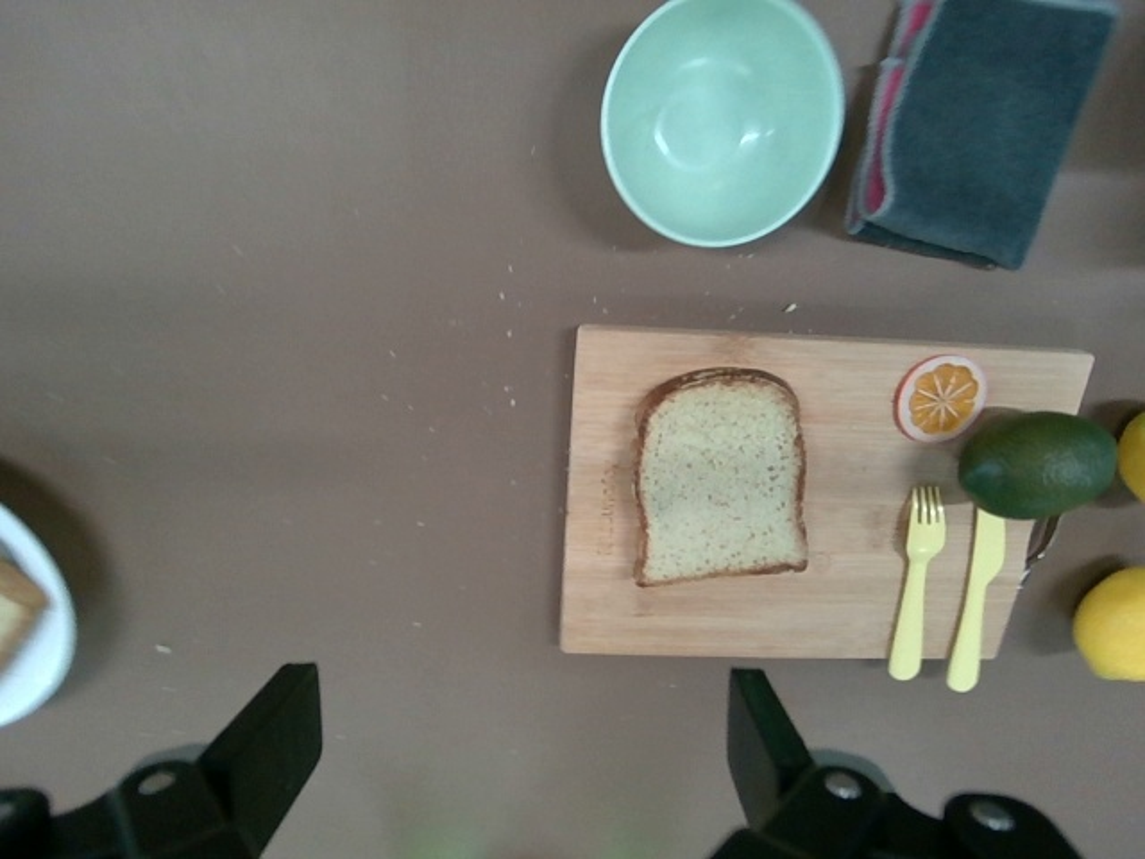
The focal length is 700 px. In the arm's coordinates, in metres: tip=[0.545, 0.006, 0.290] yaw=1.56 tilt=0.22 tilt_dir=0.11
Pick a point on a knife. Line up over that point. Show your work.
Knife: at (988, 553)
Going straight down, the gripper lands at: (541, 373)
Offset right in the image ≈ 0.307 m
Offset up in the image ≈ -0.131 m
Image right, in the arm's axes = (cos(yaw), sin(yaw)) = (cos(1.56), sin(1.56)) = (0.011, 1.000)
Image up, in the arm's axes = (-sin(yaw), cos(yaw)) = (-1.000, 0.011)
Move = offset right × image right + offset up × image up = 0.307 × (0.011, 1.000) + (-0.131) × (-1.000, 0.011) = (0.134, 0.306) m
Goal = tip + move = (0.545, 0.006) + (0.134, 0.306) = (0.679, 0.312) m
Length of the move = √(0.134² + 0.306²) = 0.334 m
Lined up before moving (within 0.02 m)? 0.334 ≥ 0.02, so no
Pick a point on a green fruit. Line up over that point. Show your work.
Green fruit: at (1031, 464)
Going straight down, the gripper lands at: (541, 373)
Offset right in the image ≈ 0.282 m
Offset up in the image ≈ -0.041 m
Image right, in the arm's axes = (cos(yaw), sin(yaw)) = (cos(1.56), sin(1.56)) = (0.011, 1.000)
Image up, in the arm's axes = (-sin(yaw), cos(yaw)) = (-1.000, 0.011)
Move = offset right × image right + offset up × image up = 0.282 × (0.011, 1.000) + (-0.041) × (-1.000, 0.011) = (0.044, 0.282) m
Goal = tip + move = (0.545, 0.006) + (0.044, 0.282) = (0.589, 0.288) m
Length of the move = √(0.044² + 0.282²) = 0.285 m
Lined up before moving (within 0.02 m)? 0.285 ≥ 0.02, so no
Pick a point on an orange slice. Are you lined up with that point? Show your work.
Orange slice: at (940, 398)
Going straight down, the gripper lands at: (541, 373)
Offset right in the image ≈ 0.251 m
Offset up in the image ≈ -0.015 m
Image right, in the arm's axes = (cos(yaw), sin(yaw)) = (cos(1.56), sin(1.56)) = (0.011, 1.000)
Image up, in the arm's axes = (-sin(yaw), cos(yaw)) = (-1.000, 0.011)
Move = offset right × image right + offset up × image up = 0.251 × (0.011, 1.000) + (-0.015) × (-1.000, 0.011) = (0.018, 0.251) m
Goal = tip + move = (0.545, 0.006) + (0.018, 0.251) = (0.563, 0.257) m
Length of the move = √(0.018² + 0.251²) = 0.252 m
Lined up (within 0.02 m)? 0.252 ≥ 0.02, so no
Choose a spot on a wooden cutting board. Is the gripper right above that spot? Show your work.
Wooden cutting board: at (832, 609)
Going straight down, the gripper lands at: (541, 373)
Offset right in the image ≈ 0.205 m
Offset up in the image ≈ -0.176 m
Image right, in the arm's axes = (cos(yaw), sin(yaw)) = (cos(1.56), sin(1.56)) = (0.011, 1.000)
Image up, in the arm's axes = (-sin(yaw), cos(yaw)) = (-1.000, 0.011)
Move = offset right × image right + offset up × image up = 0.205 × (0.011, 1.000) + (-0.176) × (-1.000, 0.011) = (0.178, 0.203) m
Goal = tip + move = (0.545, 0.006) + (0.178, 0.203) = (0.723, 0.209) m
Length of the move = √(0.178² + 0.203²) = 0.270 m
Lined up (within 0.02 m)? 0.270 ≥ 0.02, so no
